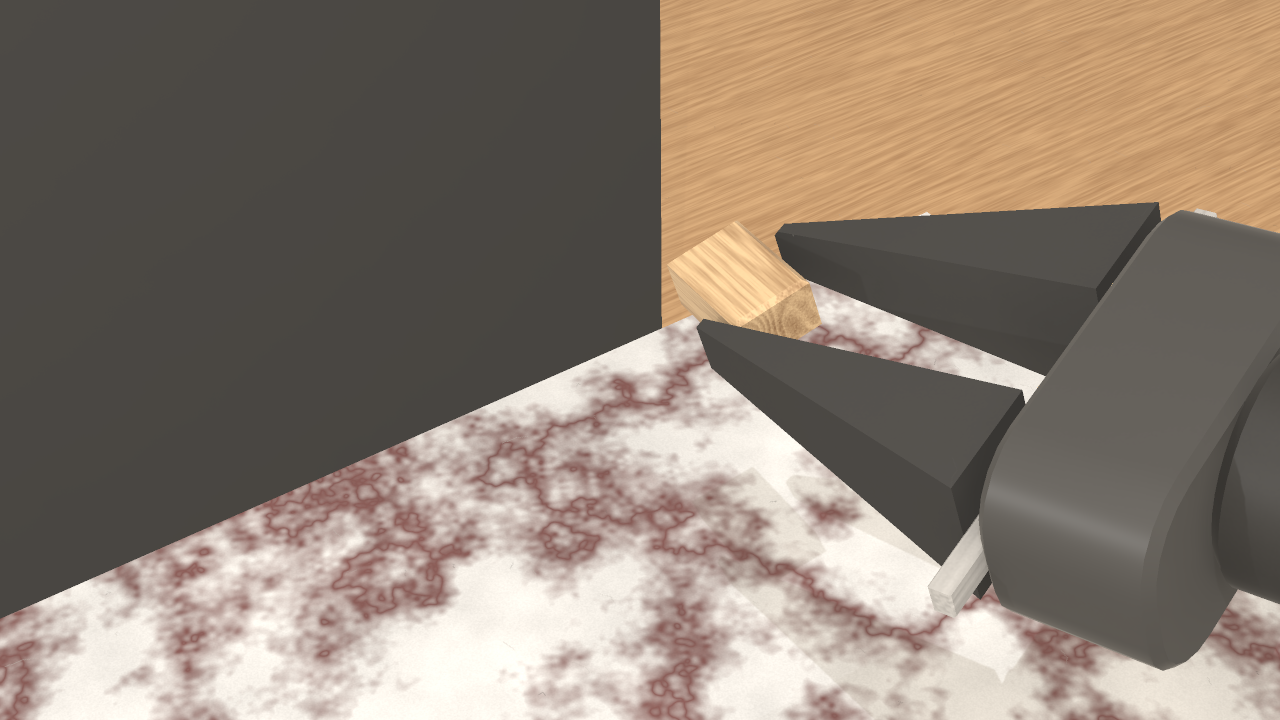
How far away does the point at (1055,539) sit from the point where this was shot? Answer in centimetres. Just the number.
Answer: 41.9
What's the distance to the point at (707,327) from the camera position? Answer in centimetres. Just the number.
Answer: 50.6
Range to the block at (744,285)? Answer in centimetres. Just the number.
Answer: 51.2
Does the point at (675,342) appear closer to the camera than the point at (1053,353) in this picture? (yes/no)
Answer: no
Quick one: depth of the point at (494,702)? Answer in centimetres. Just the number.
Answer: 71.4
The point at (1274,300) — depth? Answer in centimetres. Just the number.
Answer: 43.3
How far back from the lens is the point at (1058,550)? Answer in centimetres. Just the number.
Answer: 41.9
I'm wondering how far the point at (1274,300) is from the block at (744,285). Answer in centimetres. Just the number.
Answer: 13.5
